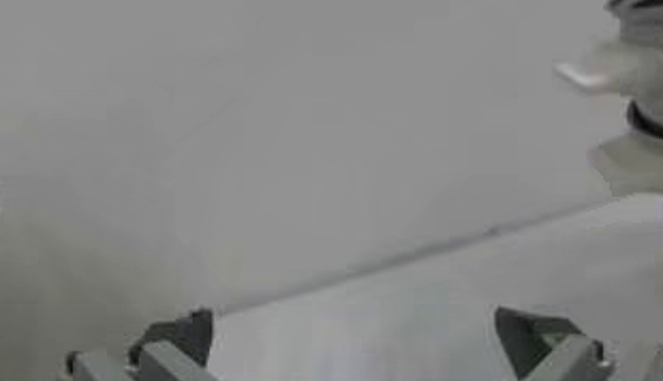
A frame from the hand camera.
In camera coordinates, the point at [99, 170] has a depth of 73.8 cm.
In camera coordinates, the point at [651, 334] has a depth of 47.5 cm.
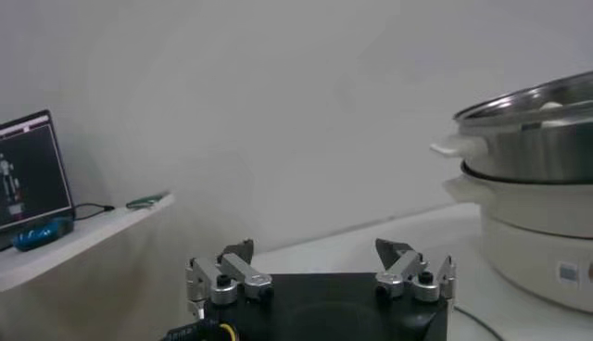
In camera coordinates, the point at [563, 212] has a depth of 29.0 cm.
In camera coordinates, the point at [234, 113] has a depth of 69.4 cm.
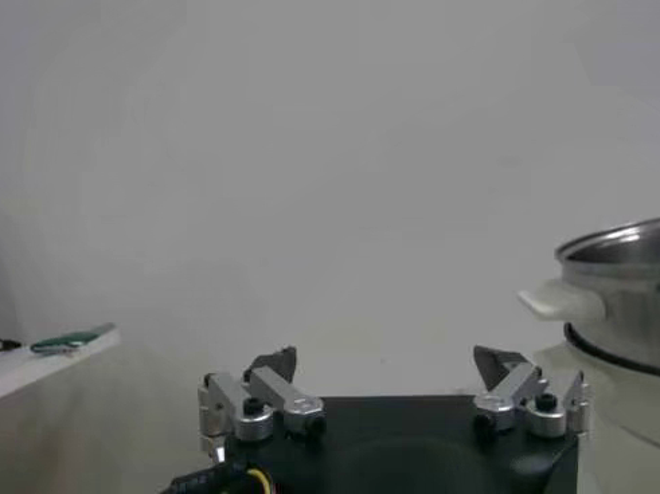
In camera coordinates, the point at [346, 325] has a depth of 66.6 cm.
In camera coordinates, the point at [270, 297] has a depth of 67.7 cm.
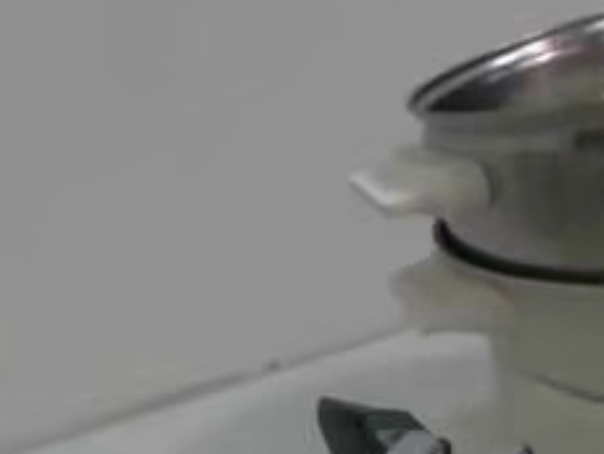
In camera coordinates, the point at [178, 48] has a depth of 68.5 cm.
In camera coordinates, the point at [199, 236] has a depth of 71.7 cm.
